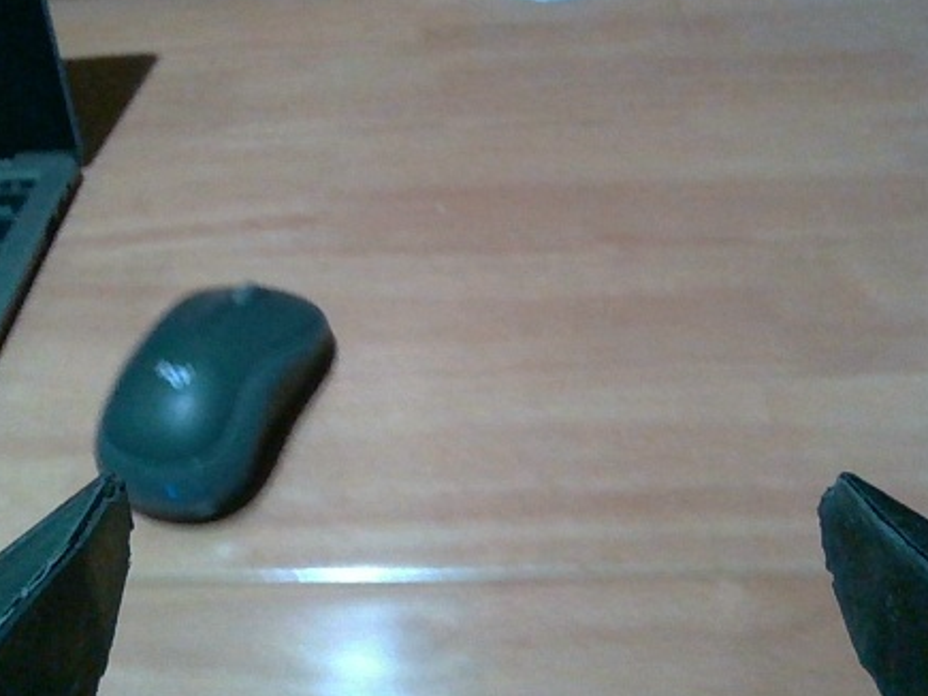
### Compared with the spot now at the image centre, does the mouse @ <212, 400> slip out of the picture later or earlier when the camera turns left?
later

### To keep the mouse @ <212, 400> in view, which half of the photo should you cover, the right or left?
right

